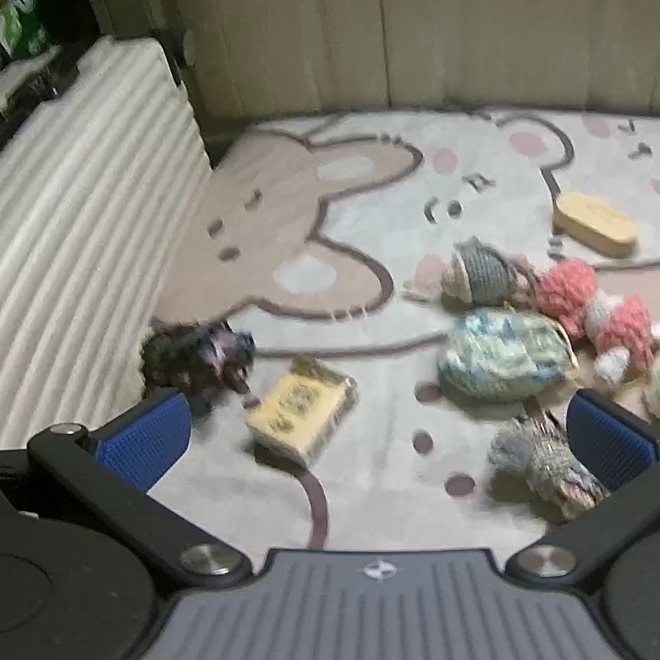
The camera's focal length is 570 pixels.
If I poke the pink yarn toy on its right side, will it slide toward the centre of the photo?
yes

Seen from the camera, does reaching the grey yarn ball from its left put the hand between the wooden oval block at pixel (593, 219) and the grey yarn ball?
no

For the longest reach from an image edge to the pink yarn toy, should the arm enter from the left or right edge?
left

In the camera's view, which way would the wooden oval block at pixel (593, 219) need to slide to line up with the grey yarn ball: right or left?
left

